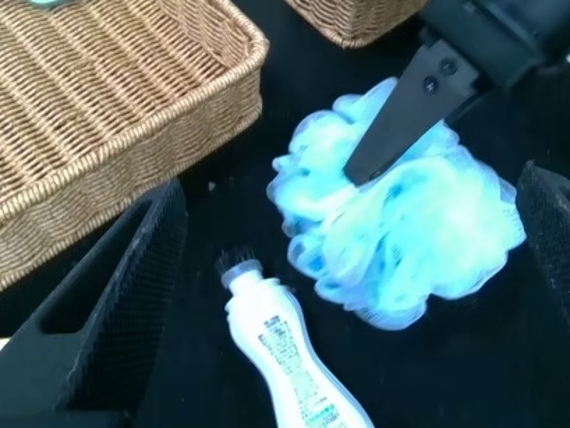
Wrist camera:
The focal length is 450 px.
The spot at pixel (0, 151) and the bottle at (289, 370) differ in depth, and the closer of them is the bottle at (289, 370).
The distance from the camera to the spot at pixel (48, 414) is 6.4 centimeters.
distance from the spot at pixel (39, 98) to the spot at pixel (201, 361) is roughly 22.8 centimeters
